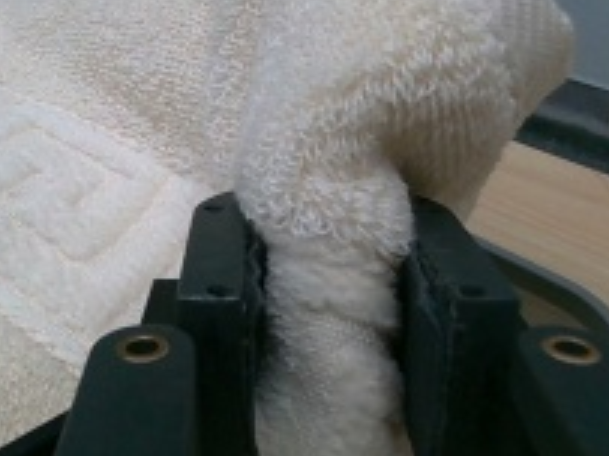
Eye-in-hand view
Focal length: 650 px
[request] camera to the towel at 76,187 distance pls
Use millimeters. No need to be exact. Leave out the unit.
[reply] 106
[request] Which has the lower depth value, the point at 379,223 or the point at 136,133?
[reply] point at 379,223
[request] What's the depth to the point at 148,94 in millimeters? No need to be exact. Leave out the unit.
[reply] 121
[request] Please compute the straight-line distance between the point at 136,133 and the towel at 76,187. Use millimeters. No need to be exact. Leave out the unit.
[reply] 18
[request] depth from camera for the point at 475,109
Use millimeters. No need to be exact. Leave out the unit.
[reply] 93
